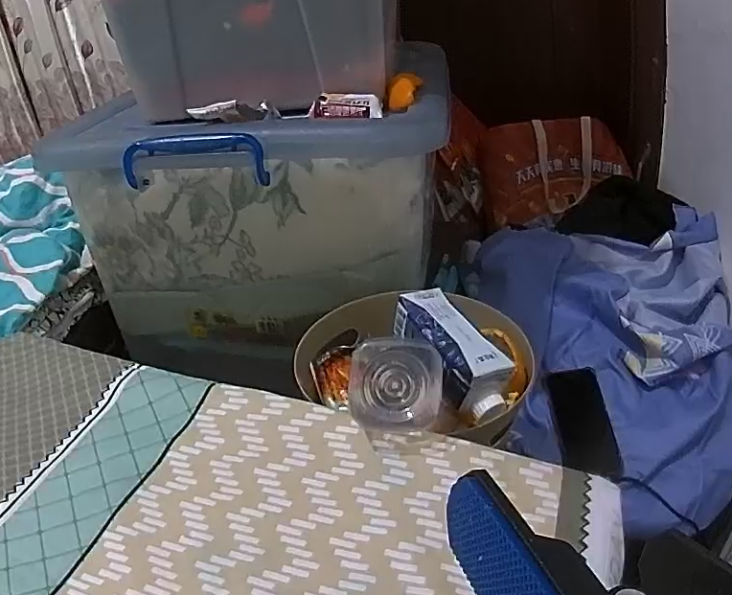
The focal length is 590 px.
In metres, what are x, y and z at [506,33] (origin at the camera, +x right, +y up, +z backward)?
(0.377, 0.638, -1.320)

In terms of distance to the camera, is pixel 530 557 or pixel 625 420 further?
pixel 625 420

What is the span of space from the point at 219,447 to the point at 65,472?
121mm

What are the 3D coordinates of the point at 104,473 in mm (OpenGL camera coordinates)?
(-185, -129, -381)

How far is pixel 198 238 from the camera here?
621mm

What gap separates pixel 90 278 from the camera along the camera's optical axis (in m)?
0.745

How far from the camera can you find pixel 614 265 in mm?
897

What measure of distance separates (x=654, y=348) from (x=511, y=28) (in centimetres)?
91.3

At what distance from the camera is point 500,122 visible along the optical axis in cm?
141.8

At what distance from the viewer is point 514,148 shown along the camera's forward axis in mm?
1226

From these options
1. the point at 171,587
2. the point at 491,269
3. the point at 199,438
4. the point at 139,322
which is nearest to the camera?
the point at 171,587

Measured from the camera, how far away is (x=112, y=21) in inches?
22.31

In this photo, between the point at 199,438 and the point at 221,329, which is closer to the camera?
the point at 199,438

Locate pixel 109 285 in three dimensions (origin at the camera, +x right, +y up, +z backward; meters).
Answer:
(-0.322, 0.017, -0.692)

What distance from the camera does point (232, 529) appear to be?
1.119 feet

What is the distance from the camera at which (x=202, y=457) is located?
1.306 feet

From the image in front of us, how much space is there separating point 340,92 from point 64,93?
0.970 metres

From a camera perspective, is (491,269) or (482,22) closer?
(491,269)

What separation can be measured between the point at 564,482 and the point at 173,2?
577 millimetres

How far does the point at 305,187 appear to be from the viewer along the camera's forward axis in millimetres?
570

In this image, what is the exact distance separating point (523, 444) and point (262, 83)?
0.511 meters

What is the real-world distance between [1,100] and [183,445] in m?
1.287

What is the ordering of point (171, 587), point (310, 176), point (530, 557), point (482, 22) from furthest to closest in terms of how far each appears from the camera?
point (482, 22) > point (310, 176) > point (171, 587) > point (530, 557)
